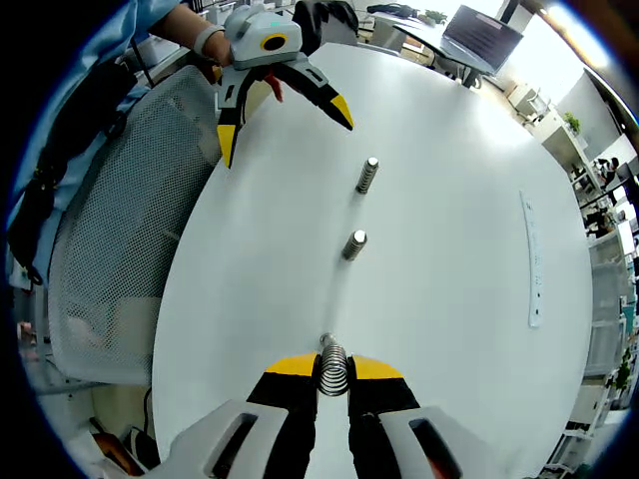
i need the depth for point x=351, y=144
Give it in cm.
28.8
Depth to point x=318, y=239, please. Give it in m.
0.244
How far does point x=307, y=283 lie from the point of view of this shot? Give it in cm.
22.9
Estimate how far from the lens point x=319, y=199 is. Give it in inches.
10.1
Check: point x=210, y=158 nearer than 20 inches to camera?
Yes.
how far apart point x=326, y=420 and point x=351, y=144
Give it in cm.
37.3
